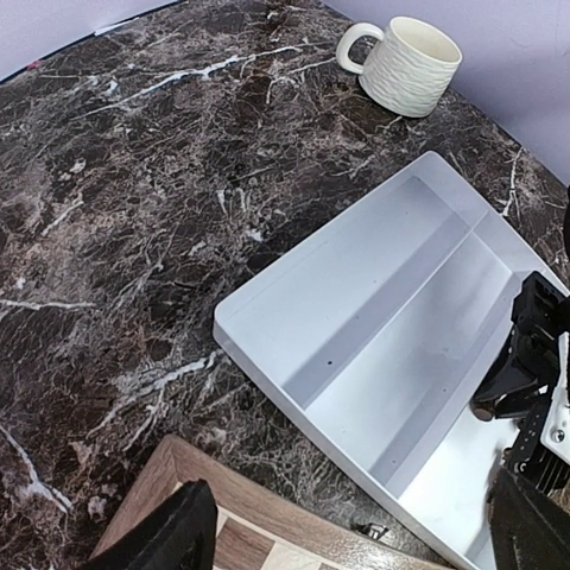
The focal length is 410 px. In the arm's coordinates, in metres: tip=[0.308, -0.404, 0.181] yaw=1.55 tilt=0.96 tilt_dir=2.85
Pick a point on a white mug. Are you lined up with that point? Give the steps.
White mug: at (411, 64)
Where the gripper would land if it went straight down: (264, 493)
Offset right in the picture ≈ 0.107 m
Offset up in the picture ≈ 0.389 m
Picture right, in the arm's axes = (cos(yaw), sin(yaw)) = (cos(1.55), sin(1.55)) = (0.021, 1.000)
Picture up, in the arm's axes = (-sin(yaw), cos(yaw)) = (-1.000, 0.021)
Move = offset right * picture right + offset up * picture up = 0.107 * (0.021, 1.000) + 0.389 * (-1.000, 0.021) = (-0.387, 0.115) m
Target = tip + move = (0.308, -0.404) + (-0.387, 0.115) = (-0.079, -0.289) m
Length of the move = sqrt((-0.387)^2 + 0.115^2) = 0.404 m
Lined up (within 0.02 m)? 0.404 >= 0.02, so no
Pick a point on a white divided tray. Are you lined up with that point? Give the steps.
White divided tray: at (372, 331)
Where the gripper would land if it went straight down: (264, 493)
Offset right in the picture ≈ 0.079 m
Offset up in the picture ≈ 0.118 m
Picture right, in the arm's axes = (cos(yaw), sin(yaw)) = (cos(1.55), sin(1.55)) = (0.021, 1.000)
Picture up, in the arm's axes = (-sin(yaw), cos(yaw)) = (-1.000, 0.021)
Move = offset right * picture right + offset up * picture up = 0.079 * (0.021, 1.000) + 0.118 * (-1.000, 0.021) = (-0.116, 0.081) m
Target = tip + move = (0.308, -0.404) + (-0.116, 0.081) = (0.192, -0.323) m
Length of the move = sqrt((-0.116)^2 + 0.081^2) = 0.141 m
Lined up (within 0.02 m)? 0.141 >= 0.02, so no
